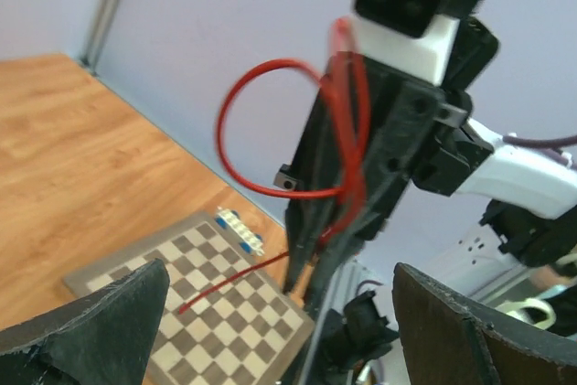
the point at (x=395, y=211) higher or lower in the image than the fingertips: higher
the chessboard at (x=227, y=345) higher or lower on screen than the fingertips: lower
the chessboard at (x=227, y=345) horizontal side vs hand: left
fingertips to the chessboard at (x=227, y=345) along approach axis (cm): 13.4
